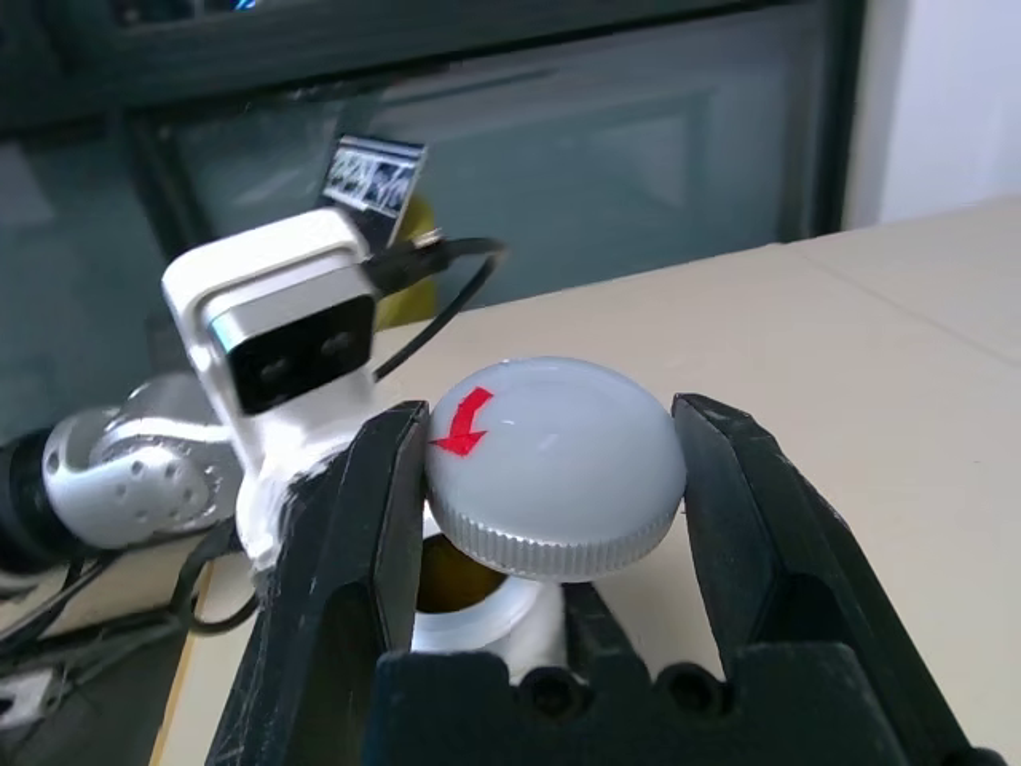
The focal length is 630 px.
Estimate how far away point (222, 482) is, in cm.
23.3
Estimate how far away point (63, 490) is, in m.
0.227
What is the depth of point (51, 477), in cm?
22.8
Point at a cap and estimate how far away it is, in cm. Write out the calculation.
Pixel: (554, 461)
Opposite edges: (426, 469), (685, 469)
Span in the image = 685 - 426 = 259 px
Real span ~ 4.9 cm
Distance from the camera = focal length * real span / span in the image = 630 * 4.9 / 259 = 11.9 cm
